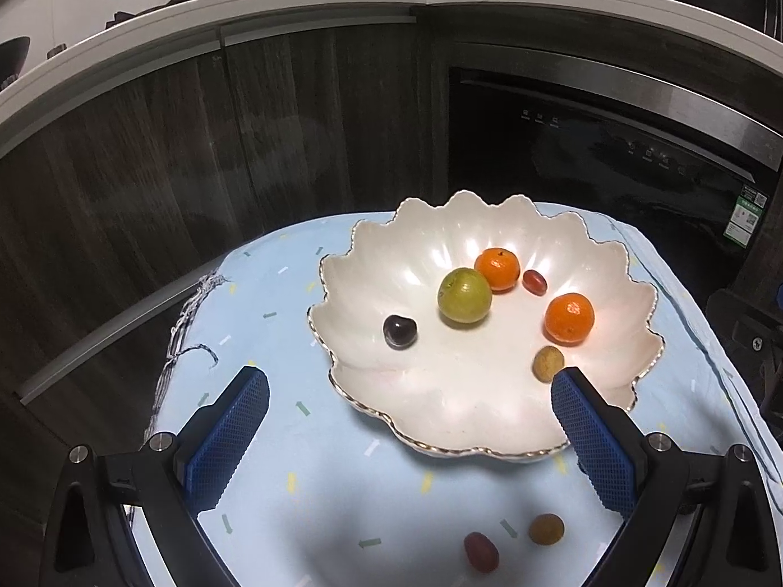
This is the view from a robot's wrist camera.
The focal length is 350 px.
Input: Teleop here, how wide is the green fruit so I can set the jaws?
Output: 4.6 cm
Input: Camera-to-green fruit range?
Output: 28.3 cm
